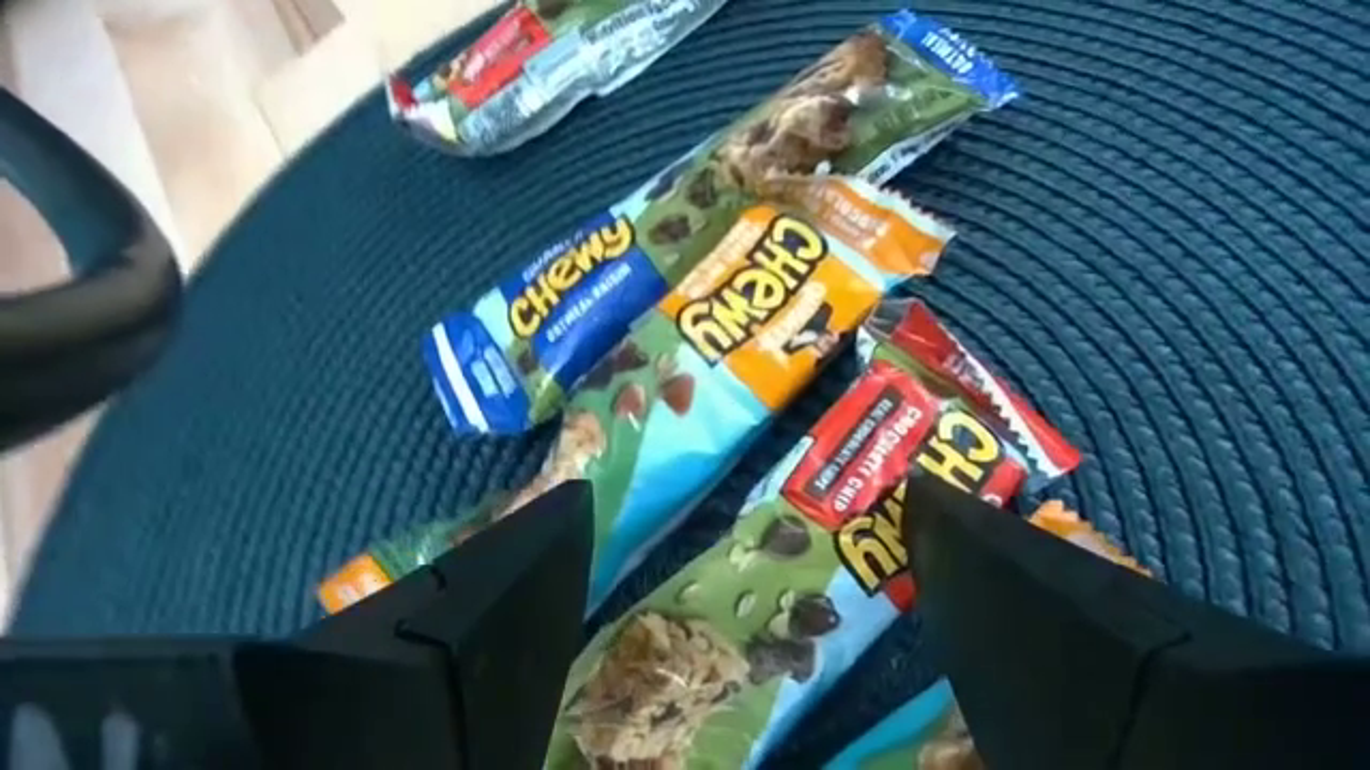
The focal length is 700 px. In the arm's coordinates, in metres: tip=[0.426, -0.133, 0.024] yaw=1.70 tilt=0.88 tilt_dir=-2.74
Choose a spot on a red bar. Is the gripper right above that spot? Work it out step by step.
Red bar: at (910, 437)
Spot straight below the gripper: (762, 524)
Gap right in the image ≈ 0.025 m
Gap up in the image ≈ 0.013 m
Image right, in the arm's axes = (cos(yaw), sin(yaw)) = (cos(1.70), sin(1.70)) = (-0.129, 0.992)
Image up, in the arm's axes = (-sin(yaw), cos(yaw)) = (-0.992, -0.129)
Move = gap right * image right + gap up * image up = 0.025 * (-0.129, 0.992) + 0.013 * (-0.992, -0.129) = (-0.016, 0.023) m
Goal = tip + move = (0.426, -0.133) + (-0.016, 0.023) = (0.410, -0.110) m
Length of the move = sqrt((-0.016)^2 + 0.023^2) = 0.028 m
Lined up (within 0.02 m)? 0.028 >= 0.02, so no
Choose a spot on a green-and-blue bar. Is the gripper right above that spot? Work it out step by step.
Green-and-blue bar: at (718, 599)
Spot straight below the gripper: (762, 524)
Gap right in the image ≈ -0.009 m
Gap up in the image ≈ -0.012 m
Image right, in the arm's axes = (cos(yaw), sin(yaw)) = (cos(1.70), sin(1.70)) = (-0.129, 0.992)
Image up, in the arm's axes = (-sin(yaw), cos(yaw)) = (-0.992, -0.129)
Move = gap right * image right + gap up * image up = -0.009 * (-0.129, 0.992) + (-0.012) * (-0.992, -0.129) = (0.013, -0.007) m
Goal = tip + move = (0.426, -0.133) + (0.013, -0.007) = (0.439, -0.140) m
Length of the move = sqrt(0.013^2 + (-0.007)^2) = 0.015 m
Lined up (within 0.02 m)? 0.015 < 0.02, so yes
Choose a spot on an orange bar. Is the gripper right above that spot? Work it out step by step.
Orange bar: at (782, 300)
Spot straight below the gripper: (762, 524)
Gap right in the image ≈ 0.006 m
Gap up in the image ≈ 0.043 m
Image right, in the arm's axes = (cos(yaw), sin(yaw)) = (cos(1.70), sin(1.70)) = (-0.129, 0.992)
Image up, in the arm's axes = (-sin(yaw), cos(yaw)) = (-0.992, -0.129)
Move = gap right * image right + gap up * image up = 0.006 * (-0.129, 0.992) + 0.043 * (-0.992, -0.129) = (-0.043, 0.000) m
Goal = tip + move = (0.426, -0.133) + (-0.043, 0.000) = (0.383, -0.133) m
Length of the move = sqrt((-0.043)^2 + 0.000^2) = 0.043 m
Lined up (within 0.02 m)? 0.043 >= 0.02, so no
